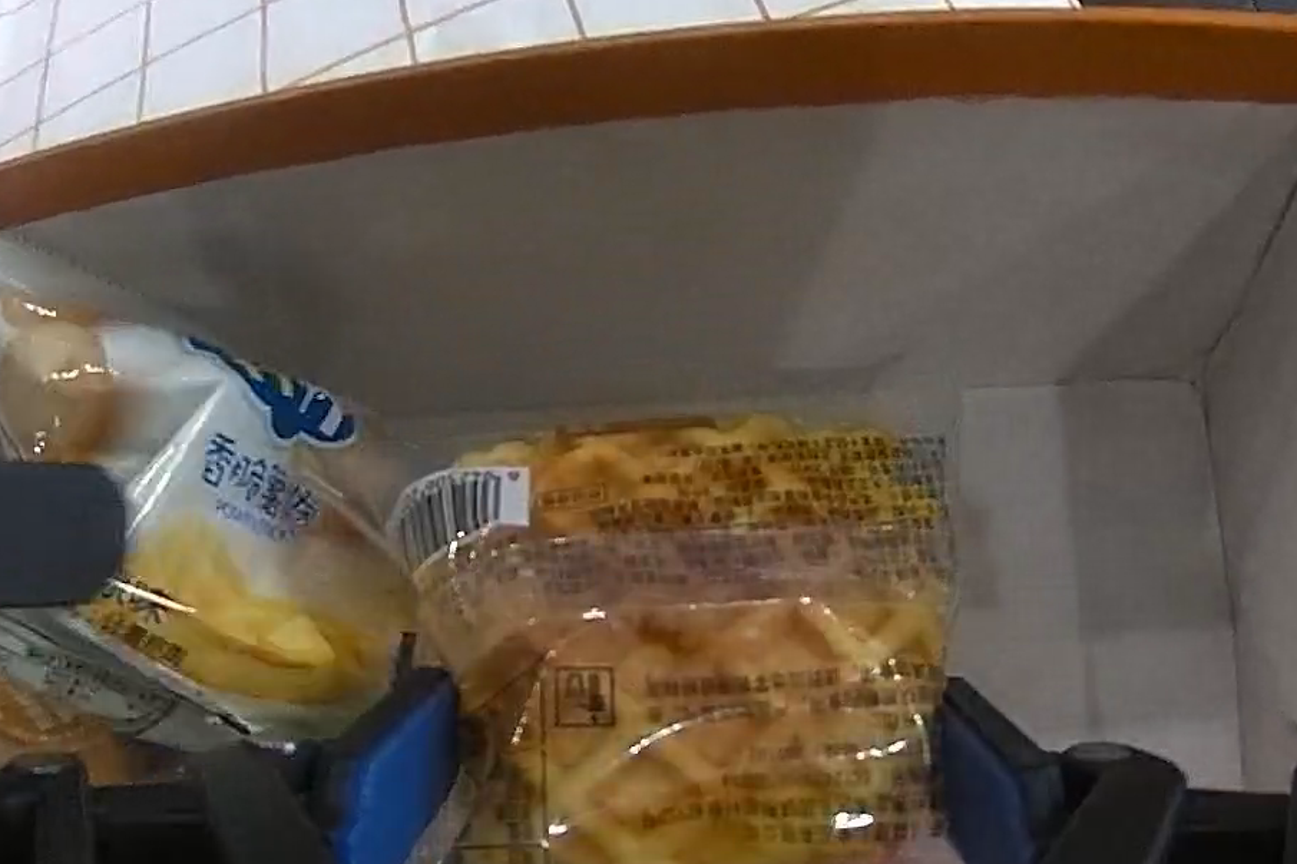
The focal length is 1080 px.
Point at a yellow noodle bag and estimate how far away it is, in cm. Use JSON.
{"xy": [690, 629], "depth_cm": 12.6}
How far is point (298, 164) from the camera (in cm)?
15.1
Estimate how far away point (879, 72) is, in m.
0.134
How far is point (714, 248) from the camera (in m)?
0.175
